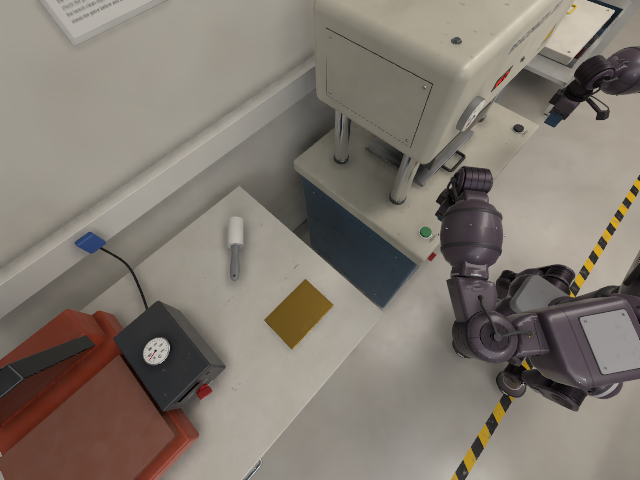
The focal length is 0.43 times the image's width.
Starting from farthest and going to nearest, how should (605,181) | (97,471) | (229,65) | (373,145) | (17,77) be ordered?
1. (605,181)
2. (373,145)
3. (229,65)
4. (97,471)
5. (17,77)

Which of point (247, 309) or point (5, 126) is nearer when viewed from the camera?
point (5, 126)

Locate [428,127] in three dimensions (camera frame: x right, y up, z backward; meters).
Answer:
(0.254, 0.264, -0.682)

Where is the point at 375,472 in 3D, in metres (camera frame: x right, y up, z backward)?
(0.272, -1.138, -1.425)

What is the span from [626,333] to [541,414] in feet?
4.419

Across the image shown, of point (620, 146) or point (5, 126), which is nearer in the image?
point (5, 126)

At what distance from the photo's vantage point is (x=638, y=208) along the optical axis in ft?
6.592

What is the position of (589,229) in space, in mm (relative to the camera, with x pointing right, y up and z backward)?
(1807, 70, -1952)

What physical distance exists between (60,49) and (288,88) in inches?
24.40

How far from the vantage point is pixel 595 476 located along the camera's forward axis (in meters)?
1.395

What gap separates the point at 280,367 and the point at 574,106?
3.856ft

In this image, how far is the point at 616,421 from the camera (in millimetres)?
1487

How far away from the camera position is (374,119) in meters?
0.788

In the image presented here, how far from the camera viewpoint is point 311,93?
3.913ft

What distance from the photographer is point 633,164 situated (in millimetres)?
2169

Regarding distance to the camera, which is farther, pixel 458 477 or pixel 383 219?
pixel 458 477

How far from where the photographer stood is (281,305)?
90.1 cm

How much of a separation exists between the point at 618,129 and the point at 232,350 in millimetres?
3246

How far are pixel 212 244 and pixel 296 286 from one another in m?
0.332

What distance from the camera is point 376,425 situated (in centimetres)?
150.8

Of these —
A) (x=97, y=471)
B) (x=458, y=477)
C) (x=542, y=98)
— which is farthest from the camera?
(x=542, y=98)

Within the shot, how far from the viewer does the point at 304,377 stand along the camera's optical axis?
817 mm

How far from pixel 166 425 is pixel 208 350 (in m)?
0.186
